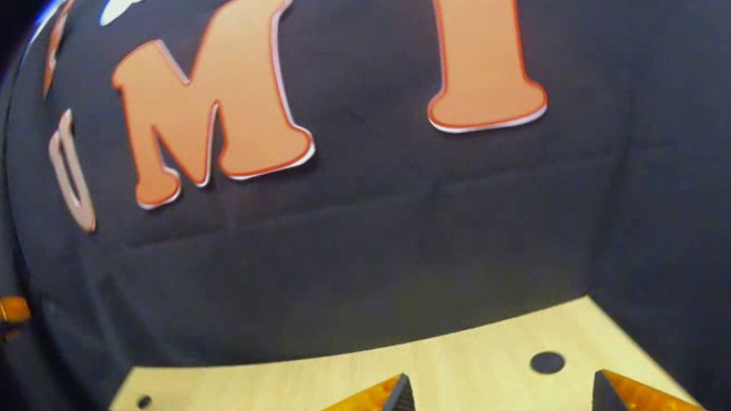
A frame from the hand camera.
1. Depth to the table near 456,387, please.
Around 44 centimetres.
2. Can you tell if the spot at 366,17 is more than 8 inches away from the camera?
Yes.
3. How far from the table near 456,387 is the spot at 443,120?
Around 44 centimetres.
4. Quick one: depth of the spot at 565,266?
Around 54 centimetres.
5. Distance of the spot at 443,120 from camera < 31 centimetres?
No.
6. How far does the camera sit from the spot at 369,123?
Around 49 centimetres.
